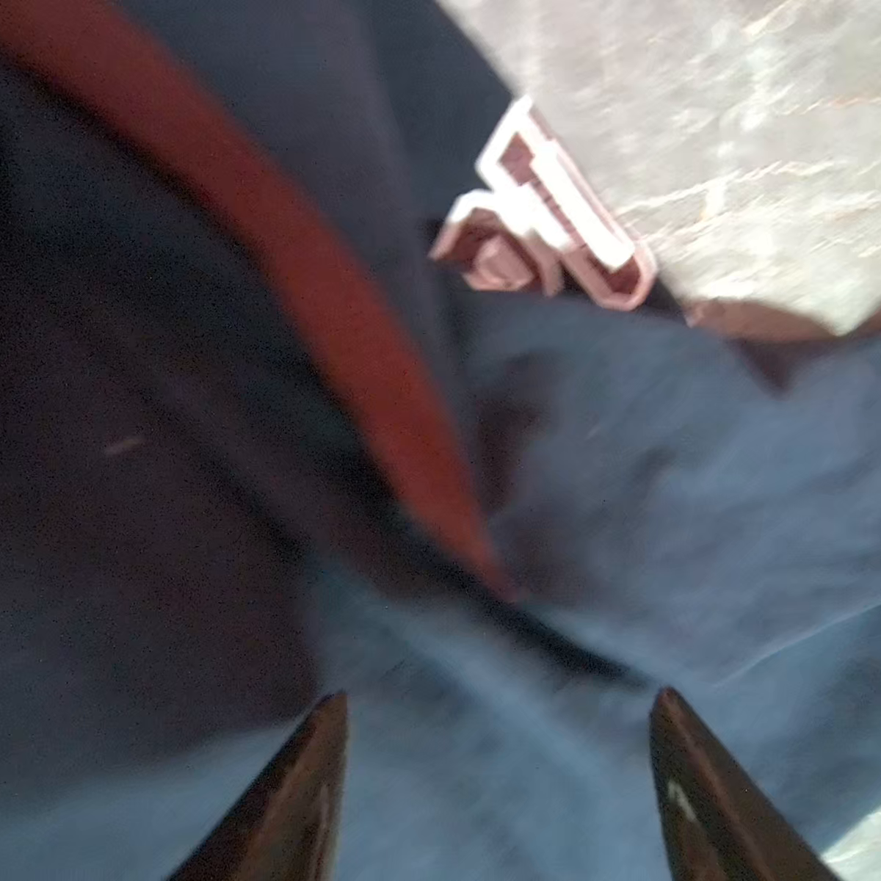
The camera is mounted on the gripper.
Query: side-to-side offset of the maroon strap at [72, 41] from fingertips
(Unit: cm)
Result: Estimate: 7.5 centimetres left.
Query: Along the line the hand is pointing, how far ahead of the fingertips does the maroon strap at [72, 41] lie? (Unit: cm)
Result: Approx. 4.3 centimetres.
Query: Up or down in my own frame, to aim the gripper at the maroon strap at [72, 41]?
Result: Go up.
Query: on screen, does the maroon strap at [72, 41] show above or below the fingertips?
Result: The maroon strap at [72, 41] appears above the fingertips in the image.
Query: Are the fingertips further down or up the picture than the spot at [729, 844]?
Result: The fingertips are further up in the picture.
